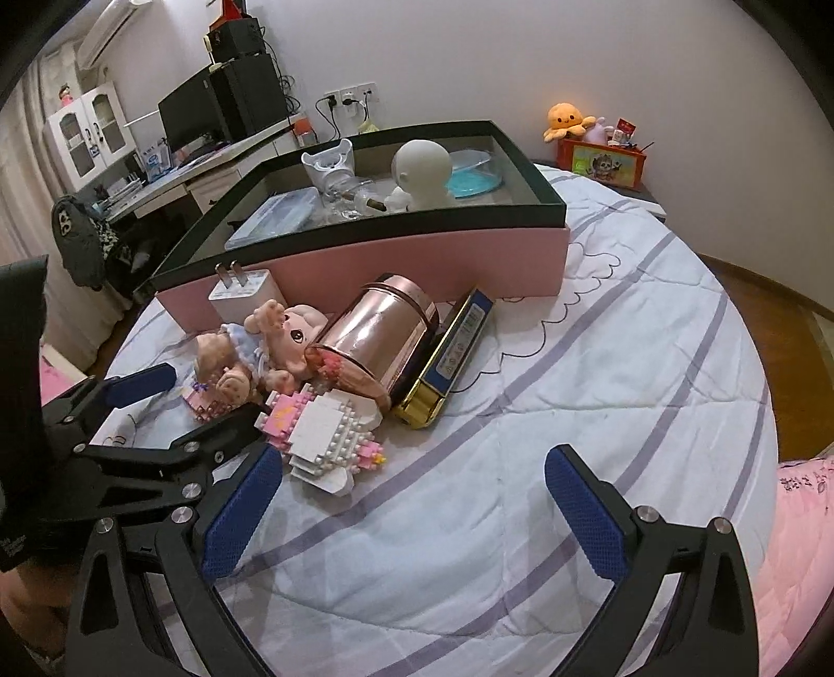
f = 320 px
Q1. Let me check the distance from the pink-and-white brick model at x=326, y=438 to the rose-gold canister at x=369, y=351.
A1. roughly 4 cm

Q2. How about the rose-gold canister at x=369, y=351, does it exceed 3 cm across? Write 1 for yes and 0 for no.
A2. 1

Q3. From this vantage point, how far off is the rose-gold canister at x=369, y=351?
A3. roughly 13 cm

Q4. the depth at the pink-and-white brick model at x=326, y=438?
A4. roughly 12 cm

